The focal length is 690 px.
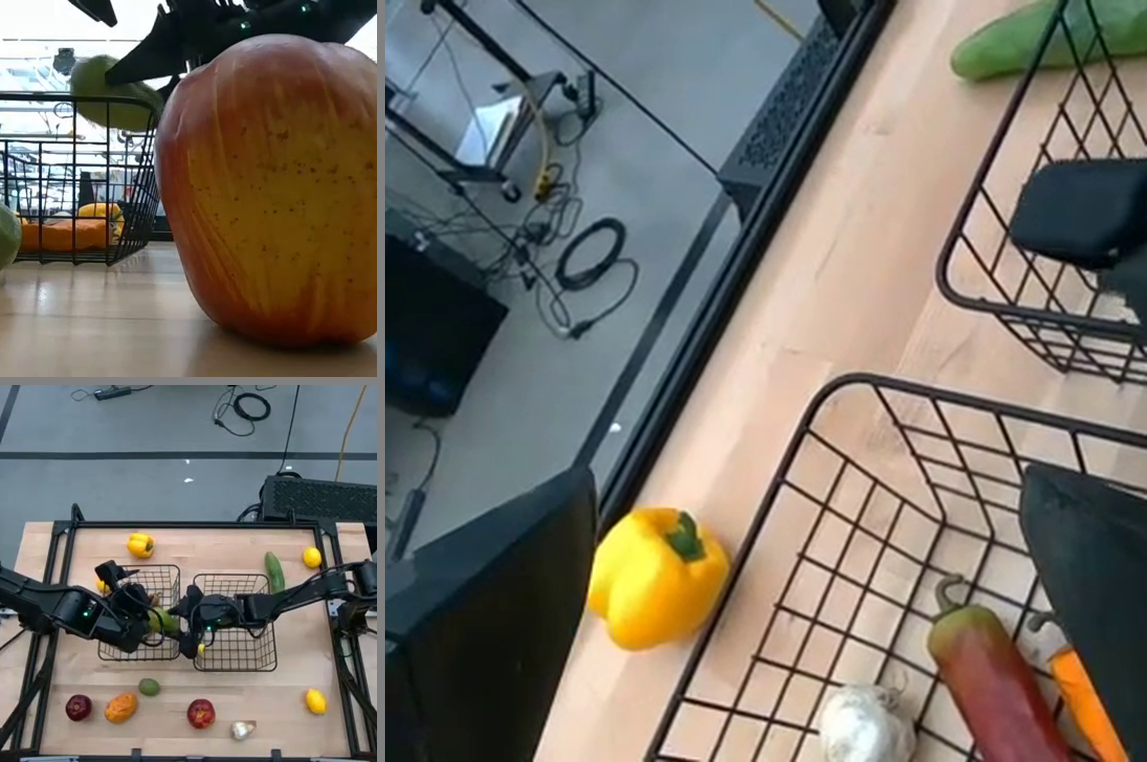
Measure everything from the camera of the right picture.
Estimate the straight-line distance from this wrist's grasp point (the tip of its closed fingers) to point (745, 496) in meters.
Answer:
0.362

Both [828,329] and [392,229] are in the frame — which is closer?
[828,329]

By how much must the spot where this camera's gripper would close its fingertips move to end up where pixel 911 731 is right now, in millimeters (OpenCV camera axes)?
(64, 149, 221)

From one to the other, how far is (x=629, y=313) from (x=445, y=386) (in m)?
0.885

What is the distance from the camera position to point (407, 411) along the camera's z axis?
2.496 meters

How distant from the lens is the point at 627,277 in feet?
7.390

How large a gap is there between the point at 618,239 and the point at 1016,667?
7.425 feet

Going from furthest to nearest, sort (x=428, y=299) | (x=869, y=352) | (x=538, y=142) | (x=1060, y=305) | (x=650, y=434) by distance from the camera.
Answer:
1. (x=538, y=142)
2. (x=428, y=299)
3. (x=650, y=434)
4. (x=869, y=352)
5. (x=1060, y=305)

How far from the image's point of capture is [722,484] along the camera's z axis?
0.482 metres

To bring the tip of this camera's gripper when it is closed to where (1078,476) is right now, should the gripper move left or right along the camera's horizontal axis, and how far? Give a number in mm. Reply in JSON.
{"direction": "right", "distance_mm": 38}

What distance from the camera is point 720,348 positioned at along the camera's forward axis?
21.41 inches

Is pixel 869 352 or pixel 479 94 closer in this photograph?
pixel 869 352

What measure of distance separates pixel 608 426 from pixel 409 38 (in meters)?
2.478

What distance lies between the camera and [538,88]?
313.2 cm

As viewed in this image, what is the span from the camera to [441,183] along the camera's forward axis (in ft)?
10.598

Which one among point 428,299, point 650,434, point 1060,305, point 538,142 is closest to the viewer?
point 1060,305

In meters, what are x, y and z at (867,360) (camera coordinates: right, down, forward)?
(0.067, -0.013, 0.462)

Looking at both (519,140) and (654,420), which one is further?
(519,140)

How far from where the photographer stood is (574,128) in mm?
3036

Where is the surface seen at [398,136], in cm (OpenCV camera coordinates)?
(-171.9, -114.3, 313.2)

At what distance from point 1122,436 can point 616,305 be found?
2.082 metres

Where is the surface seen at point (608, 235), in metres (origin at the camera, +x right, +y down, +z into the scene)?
(-0.567, -0.519, 2.442)

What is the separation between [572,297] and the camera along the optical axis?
238.2cm

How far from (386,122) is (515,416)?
1.768 m

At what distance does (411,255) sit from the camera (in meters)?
2.379

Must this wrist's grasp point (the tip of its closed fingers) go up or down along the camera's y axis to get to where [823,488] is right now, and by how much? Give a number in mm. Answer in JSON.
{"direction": "down", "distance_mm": 48}

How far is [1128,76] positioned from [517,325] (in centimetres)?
237.9
